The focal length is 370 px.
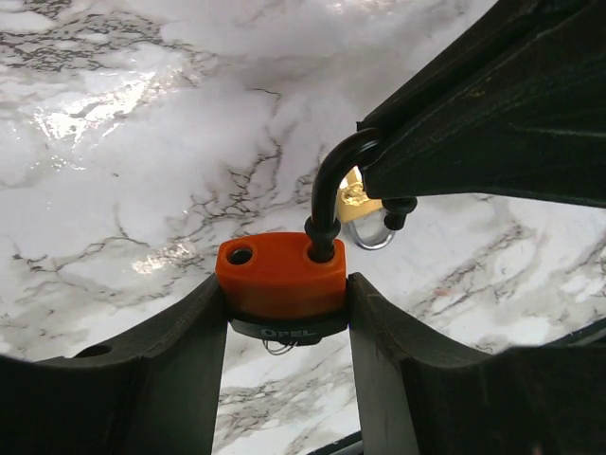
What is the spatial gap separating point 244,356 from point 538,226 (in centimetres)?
22.1

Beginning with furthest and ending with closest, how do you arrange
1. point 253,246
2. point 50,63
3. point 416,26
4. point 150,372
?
point 416,26
point 50,63
point 253,246
point 150,372

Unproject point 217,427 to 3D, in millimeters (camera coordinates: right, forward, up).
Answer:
(-61, 255, -135)

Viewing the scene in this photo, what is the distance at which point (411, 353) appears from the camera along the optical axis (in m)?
0.069

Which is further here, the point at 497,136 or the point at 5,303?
the point at 5,303

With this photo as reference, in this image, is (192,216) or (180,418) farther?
(192,216)

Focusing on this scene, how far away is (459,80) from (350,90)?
13.1 centimetres

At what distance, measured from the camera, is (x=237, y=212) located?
8.17 inches

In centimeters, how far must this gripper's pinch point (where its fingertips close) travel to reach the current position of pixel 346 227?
8.5

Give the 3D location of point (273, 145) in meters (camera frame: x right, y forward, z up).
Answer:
(-0.017, 0.200, 0.046)

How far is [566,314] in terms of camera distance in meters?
0.296

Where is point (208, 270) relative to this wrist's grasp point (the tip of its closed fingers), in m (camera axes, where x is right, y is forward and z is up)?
(-0.050, 0.066, -0.004)

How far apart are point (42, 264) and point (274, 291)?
0.491 ft

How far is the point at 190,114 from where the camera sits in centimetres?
18.5

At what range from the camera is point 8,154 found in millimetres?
173

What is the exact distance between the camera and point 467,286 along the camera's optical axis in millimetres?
263

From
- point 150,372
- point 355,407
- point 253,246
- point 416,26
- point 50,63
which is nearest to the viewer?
point 150,372

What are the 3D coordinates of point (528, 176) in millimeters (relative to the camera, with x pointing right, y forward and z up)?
(53, 87, 13)

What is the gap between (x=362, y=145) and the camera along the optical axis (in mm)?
90

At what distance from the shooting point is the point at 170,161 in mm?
191

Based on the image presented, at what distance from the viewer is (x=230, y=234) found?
211 millimetres

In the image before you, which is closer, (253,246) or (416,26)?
(253,246)

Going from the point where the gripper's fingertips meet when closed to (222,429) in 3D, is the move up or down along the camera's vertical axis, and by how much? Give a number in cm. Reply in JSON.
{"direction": "down", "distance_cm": 11.9}

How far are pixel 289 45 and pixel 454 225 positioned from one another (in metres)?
0.150

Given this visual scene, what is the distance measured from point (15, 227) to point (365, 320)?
0.608 ft

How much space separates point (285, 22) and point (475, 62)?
13.5 centimetres

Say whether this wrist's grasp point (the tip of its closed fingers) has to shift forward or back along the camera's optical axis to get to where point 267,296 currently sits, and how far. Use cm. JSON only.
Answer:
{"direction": "back", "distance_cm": 2.9}
